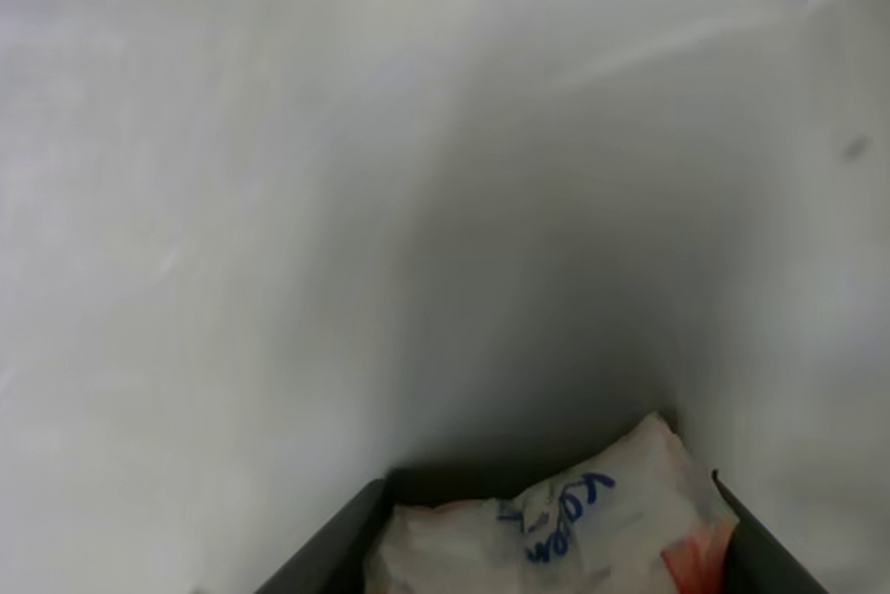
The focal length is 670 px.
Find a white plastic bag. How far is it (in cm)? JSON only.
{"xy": [578, 564], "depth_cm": 7.0}
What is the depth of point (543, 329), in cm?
9.2
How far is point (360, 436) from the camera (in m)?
0.094
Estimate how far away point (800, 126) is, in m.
0.087
